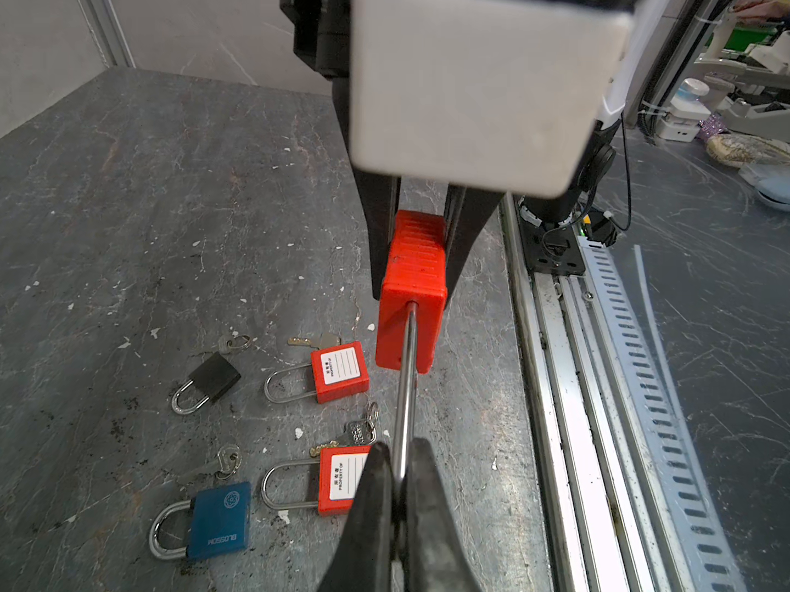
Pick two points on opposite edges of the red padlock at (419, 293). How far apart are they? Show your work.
Actual size ≈ 1.9 cm
Opposite edges: (382, 287), (446, 298)
Apparent size = √((446 − 382)² + (298 − 287)²) = 65 px
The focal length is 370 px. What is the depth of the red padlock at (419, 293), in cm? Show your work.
Depth = focal length × actual size ÷ apparent size = 370 × 1.9 ÷ 65 = 10.8 cm
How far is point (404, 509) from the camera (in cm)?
7.5
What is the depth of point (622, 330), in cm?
40.1
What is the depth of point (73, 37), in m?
0.63
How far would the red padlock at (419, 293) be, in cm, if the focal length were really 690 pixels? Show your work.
Depth = focal length × actual size ÷ apparent size = 690 × 1.9 ÷ 65 = 20.2 cm
